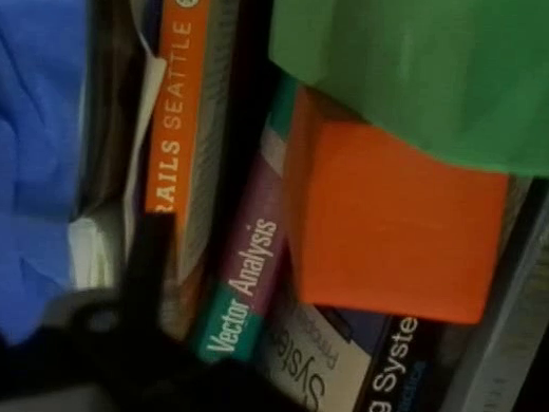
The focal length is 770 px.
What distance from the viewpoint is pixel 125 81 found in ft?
0.739

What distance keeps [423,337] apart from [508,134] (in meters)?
0.173

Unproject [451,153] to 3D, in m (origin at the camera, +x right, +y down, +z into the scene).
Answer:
(0.023, -0.007, 0.104)

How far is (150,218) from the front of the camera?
150 mm

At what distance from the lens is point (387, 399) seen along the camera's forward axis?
0.269 m

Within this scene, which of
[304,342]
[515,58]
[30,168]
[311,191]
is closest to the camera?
[515,58]

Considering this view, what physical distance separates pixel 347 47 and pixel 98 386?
82 millimetres

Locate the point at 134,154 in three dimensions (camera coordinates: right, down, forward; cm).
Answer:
(-4.2, -1.5, 23.1)

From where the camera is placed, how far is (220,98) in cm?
26.6

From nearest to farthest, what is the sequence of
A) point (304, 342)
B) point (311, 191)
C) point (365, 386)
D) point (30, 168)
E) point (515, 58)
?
point (515, 58) < point (311, 191) < point (30, 168) < point (365, 386) < point (304, 342)

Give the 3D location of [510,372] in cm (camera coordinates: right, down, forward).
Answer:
(8.1, 5.7, 27.3)

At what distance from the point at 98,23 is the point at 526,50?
138mm

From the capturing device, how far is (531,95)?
3.98 inches

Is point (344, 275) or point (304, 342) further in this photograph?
point (304, 342)

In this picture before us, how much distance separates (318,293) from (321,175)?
0.023 metres

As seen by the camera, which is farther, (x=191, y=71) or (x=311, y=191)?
(x=191, y=71)

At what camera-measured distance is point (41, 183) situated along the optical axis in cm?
21.6

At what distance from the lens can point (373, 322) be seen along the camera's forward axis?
266 mm

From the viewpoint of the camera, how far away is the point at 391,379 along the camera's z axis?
0.877 ft

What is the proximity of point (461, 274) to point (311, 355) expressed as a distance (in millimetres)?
153

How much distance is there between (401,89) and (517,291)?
168 mm

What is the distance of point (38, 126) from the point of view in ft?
0.697

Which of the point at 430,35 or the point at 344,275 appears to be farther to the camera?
the point at 344,275
